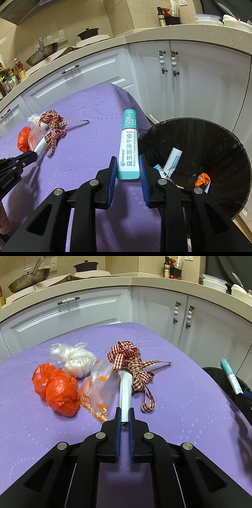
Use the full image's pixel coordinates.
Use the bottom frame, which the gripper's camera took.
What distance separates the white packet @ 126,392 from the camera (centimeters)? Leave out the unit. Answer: 14
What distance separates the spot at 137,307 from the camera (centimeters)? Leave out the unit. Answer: 71
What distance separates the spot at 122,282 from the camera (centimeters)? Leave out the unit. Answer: 57
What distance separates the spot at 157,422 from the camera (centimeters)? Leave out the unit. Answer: 14
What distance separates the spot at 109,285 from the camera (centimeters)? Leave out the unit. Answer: 54
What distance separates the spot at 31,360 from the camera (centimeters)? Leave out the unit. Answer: 23
